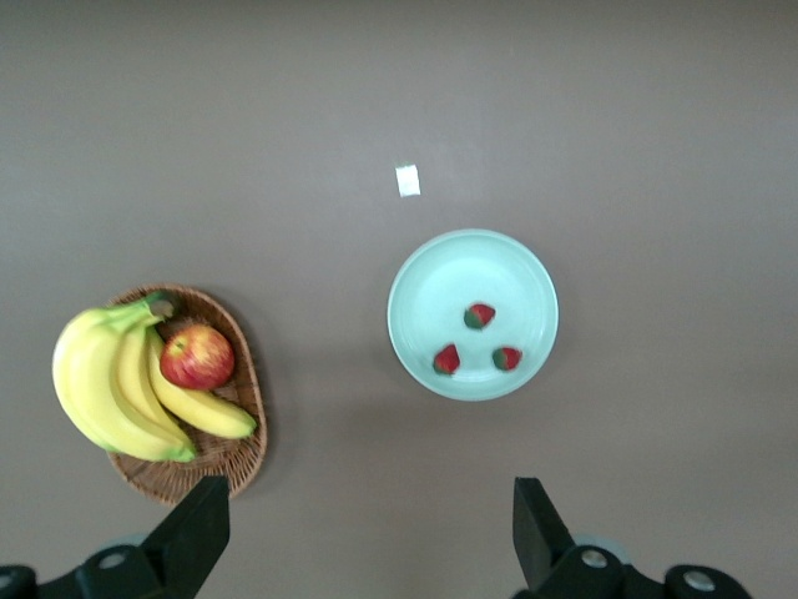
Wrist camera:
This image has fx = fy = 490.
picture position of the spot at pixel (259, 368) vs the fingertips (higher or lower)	higher
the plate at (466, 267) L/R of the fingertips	right
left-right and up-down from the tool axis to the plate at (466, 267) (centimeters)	right by 8.5, up by 7.0
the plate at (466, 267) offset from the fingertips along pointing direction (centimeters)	41.7
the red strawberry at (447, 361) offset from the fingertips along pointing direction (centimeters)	39.9
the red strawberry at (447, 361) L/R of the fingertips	right
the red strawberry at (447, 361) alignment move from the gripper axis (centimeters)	right by 6.1, down by 3.8
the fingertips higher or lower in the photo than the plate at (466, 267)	lower
